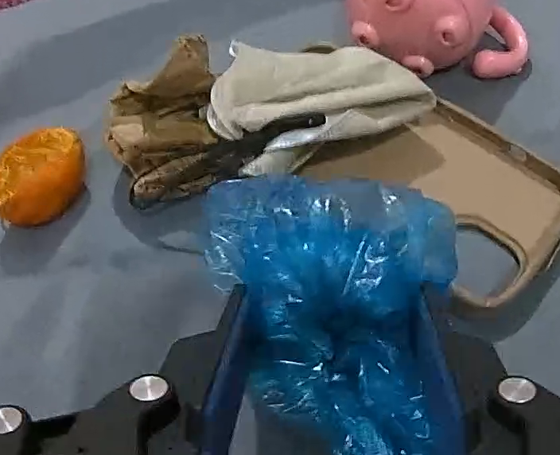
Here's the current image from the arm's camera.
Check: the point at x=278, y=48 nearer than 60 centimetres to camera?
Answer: Yep
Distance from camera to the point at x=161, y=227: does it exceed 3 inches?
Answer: Yep
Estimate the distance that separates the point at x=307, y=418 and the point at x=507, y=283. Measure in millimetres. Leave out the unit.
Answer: 85
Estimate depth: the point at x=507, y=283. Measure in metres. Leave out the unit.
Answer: 0.151
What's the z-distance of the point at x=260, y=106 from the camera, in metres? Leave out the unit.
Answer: 0.165
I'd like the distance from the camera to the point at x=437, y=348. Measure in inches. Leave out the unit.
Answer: 3.6
